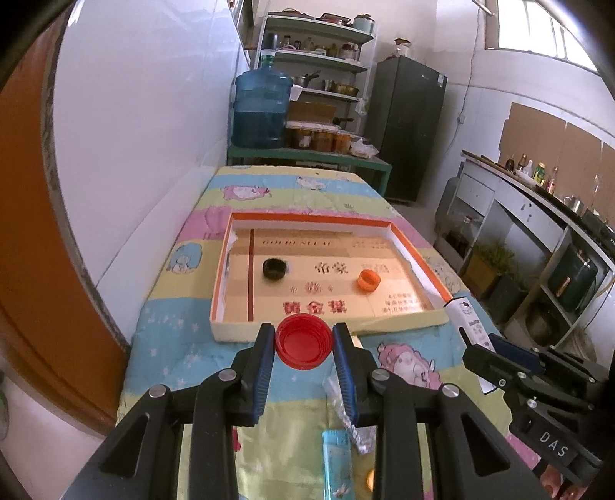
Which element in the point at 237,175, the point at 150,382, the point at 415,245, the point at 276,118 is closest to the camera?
the point at 150,382

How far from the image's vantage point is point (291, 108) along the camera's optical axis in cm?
96.3

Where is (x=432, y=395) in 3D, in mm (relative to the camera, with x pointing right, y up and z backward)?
(46, -46, -67)

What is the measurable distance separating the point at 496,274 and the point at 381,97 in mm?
1745

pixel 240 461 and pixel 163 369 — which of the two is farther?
pixel 163 369

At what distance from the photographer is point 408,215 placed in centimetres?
199.6

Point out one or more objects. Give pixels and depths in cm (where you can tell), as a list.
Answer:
- cartoon quilt (185,346): 20.8 cm
- orange cap (368,281): 31.8 cm
- black cap (274,268): 29.8 cm
- red bottle cap (304,341): 12.3 cm
- dark fridge (408,131): 174.5 cm
- clear wrapper (364,439)

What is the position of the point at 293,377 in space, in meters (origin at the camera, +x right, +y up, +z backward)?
(-0.010, -0.101, -0.204)

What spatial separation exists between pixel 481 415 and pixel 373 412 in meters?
0.04

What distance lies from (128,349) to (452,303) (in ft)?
1.02

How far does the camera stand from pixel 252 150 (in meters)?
0.94

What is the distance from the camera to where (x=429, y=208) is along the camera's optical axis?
217.8 centimetres

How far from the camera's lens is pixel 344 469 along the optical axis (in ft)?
0.43

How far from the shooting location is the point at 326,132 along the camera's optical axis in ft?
3.31

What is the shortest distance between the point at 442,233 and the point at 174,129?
1717 millimetres

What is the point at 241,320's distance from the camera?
0.24 m

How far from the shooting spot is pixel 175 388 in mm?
171

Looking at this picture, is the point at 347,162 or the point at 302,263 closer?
the point at 302,263
